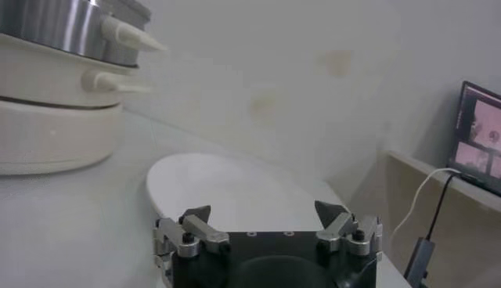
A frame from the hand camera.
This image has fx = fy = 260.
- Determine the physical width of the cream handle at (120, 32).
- 23 mm
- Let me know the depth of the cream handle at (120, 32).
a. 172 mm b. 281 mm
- b.
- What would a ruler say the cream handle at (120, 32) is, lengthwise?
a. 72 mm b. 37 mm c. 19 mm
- a.
